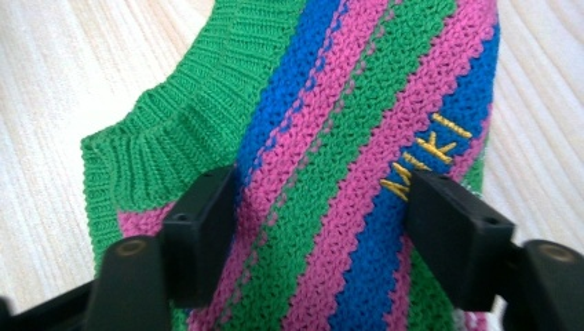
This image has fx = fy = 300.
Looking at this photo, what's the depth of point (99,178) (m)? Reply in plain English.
That's 0.097 metres.
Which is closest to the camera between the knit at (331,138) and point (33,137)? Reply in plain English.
Going with the knit at (331,138).
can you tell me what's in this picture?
a knitted item with green, pink and blue stripes and some yellow stitching lies on a pale wood-look surface, with two black gripper fingers over it.
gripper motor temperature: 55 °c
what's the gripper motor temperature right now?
55 °c
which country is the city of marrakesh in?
morocco
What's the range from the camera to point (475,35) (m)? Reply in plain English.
It's roughly 0.084 metres from the lens.
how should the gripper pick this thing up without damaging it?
pinch a fold of it gently and lift slowly so the stitches don't snag.
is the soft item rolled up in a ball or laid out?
laid out
